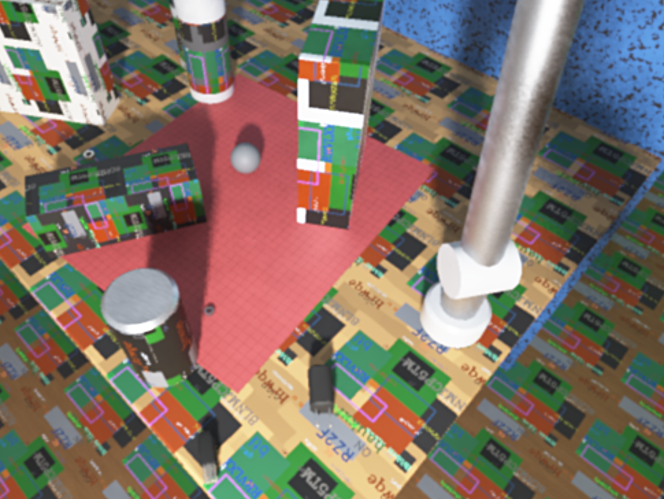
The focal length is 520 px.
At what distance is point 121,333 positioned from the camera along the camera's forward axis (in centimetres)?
42.4

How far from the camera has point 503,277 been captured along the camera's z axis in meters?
0.482

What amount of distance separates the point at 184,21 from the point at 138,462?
90.8cm

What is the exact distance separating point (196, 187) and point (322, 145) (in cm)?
15.8

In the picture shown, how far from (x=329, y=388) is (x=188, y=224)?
11.05 inches

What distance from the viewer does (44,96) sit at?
72.5 centimetres

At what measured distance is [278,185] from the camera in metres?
0.695

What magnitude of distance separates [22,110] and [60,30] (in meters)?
0.180

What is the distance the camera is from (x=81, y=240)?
1.954ft

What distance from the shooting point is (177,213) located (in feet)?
2.028

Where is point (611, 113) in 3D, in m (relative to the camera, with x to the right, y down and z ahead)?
(0.397, -0.194, 0.779)

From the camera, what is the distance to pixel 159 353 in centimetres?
45.4

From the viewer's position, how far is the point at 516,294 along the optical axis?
0.610 metres

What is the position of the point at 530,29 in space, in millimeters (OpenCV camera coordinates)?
(126, -140, 347)

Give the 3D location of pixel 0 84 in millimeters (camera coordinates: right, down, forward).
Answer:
(-472, -235, 720)

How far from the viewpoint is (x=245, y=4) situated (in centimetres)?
98.0
